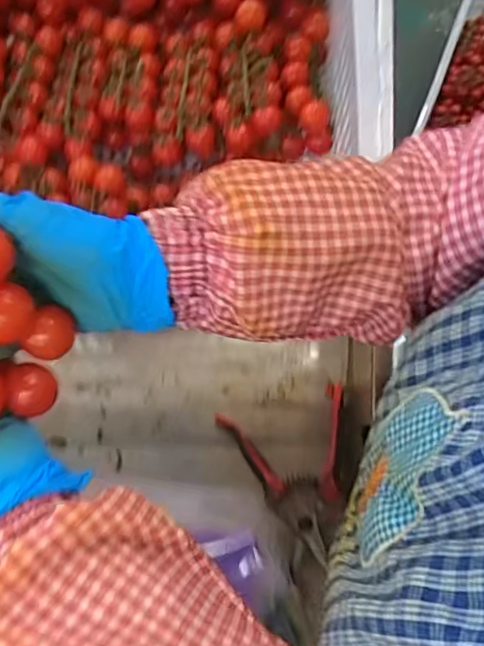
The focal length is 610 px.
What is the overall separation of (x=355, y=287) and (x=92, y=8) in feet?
1.570

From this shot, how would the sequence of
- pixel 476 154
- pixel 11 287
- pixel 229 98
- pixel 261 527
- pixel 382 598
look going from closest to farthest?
pixel 382 598, pixel 11 287, pixel 476 154, pixel 261 527, pixel 229 98

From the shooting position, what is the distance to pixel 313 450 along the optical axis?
57.7 centimetres

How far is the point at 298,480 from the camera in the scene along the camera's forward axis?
562 millimetres

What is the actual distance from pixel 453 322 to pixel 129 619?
193mm

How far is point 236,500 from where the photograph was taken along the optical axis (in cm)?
55.1

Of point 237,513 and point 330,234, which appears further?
point 237,513

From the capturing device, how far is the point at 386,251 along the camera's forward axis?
31.9cm

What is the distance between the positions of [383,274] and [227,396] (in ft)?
0.996

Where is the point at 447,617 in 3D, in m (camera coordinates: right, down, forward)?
(0.065, 0.094, 0.188)

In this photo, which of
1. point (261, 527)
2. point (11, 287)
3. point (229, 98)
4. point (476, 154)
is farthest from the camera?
point (229, 98)

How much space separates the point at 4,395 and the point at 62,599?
10.3 cm

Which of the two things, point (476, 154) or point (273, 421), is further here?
point (273, 421)

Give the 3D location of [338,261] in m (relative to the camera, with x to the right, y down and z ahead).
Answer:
(0.049, -0.030, 0.311)

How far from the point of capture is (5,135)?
60.4 centimetres

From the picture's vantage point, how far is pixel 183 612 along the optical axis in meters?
0.250

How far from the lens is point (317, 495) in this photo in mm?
549

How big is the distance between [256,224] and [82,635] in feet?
0.632

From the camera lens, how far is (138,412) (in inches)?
23.24

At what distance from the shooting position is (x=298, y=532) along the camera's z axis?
0.533m

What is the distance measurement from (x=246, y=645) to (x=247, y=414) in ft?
1.125

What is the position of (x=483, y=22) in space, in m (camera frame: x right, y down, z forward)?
(0.627, -0.776, 1.644)

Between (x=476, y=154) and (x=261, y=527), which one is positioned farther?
(x=261, y=527)
